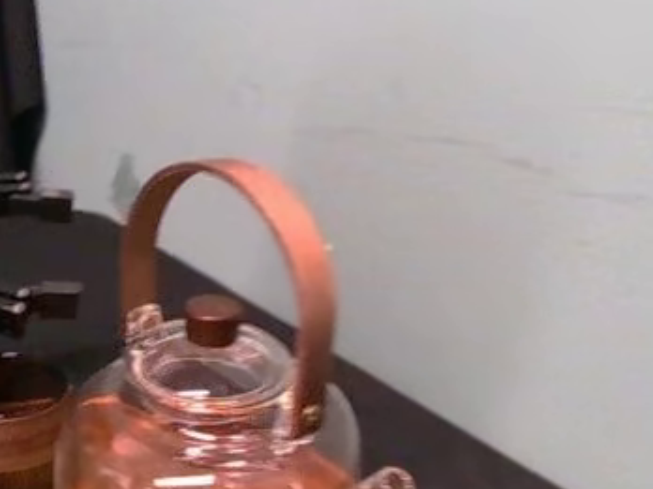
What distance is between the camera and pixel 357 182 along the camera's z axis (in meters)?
0.564

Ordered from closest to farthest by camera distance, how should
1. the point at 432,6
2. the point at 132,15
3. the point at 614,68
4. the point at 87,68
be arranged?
1. the point at 614,68
2. the point at 432,6
3. the point at 132,15
4. the point at 87,68

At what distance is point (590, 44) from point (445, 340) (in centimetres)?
21.1

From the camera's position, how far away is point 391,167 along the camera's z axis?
21.05 inches

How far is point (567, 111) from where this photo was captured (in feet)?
1.398

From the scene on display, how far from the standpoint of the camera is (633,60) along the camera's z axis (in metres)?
0.395

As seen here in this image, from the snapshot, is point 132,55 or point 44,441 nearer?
point 44,441

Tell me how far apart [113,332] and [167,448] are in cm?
30.6

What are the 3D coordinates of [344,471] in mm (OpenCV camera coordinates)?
(8, 99, 315)

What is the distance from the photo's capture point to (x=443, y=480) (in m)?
0.438

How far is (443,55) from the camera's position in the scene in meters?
0.488

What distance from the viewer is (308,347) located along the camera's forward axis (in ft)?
0.941

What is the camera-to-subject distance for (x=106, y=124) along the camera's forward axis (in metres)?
0.875

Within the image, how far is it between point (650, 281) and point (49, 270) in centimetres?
54.0

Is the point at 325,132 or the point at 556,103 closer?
the point at 556,103

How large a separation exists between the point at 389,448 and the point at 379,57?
26.9 centimetres

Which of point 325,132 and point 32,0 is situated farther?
point 32,0

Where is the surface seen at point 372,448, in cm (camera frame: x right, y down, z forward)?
(2.9, 13.1, 46.4)

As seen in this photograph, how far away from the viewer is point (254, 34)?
638mm

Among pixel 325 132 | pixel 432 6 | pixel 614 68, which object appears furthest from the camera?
pixel 325 132

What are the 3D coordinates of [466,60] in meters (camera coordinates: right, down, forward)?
(0.087, -0.114, 0.475)

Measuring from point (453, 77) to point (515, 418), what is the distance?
0.224 meters

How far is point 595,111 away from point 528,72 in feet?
0.163
